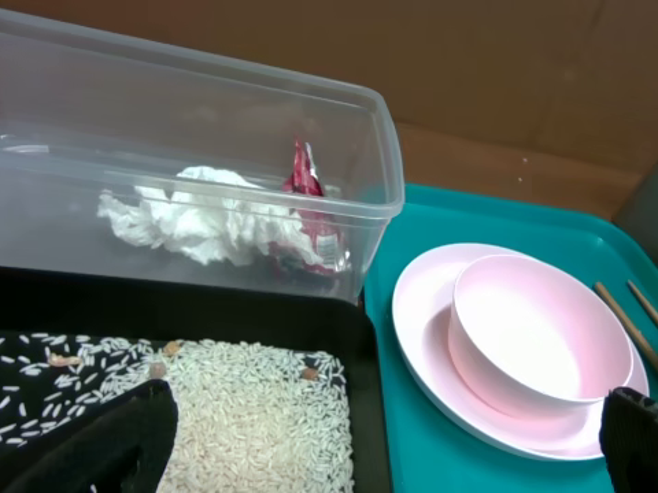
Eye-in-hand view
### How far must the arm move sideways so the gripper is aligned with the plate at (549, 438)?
3.8 inches right

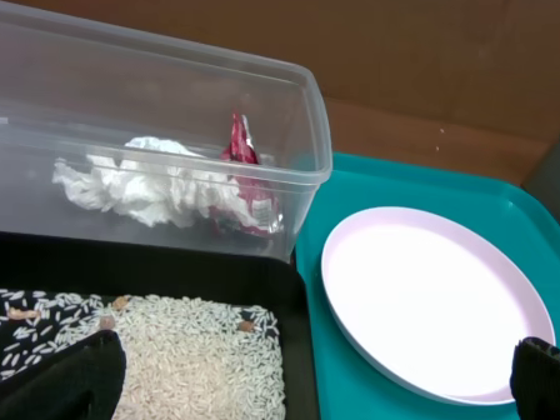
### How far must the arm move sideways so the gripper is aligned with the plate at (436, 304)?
3.6 inches right

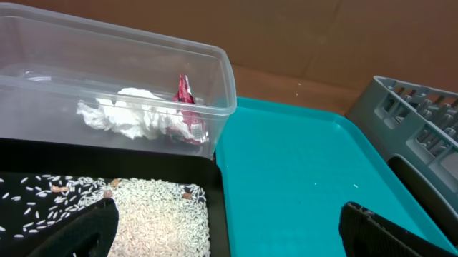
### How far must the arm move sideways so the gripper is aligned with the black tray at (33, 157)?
7.8 inches left

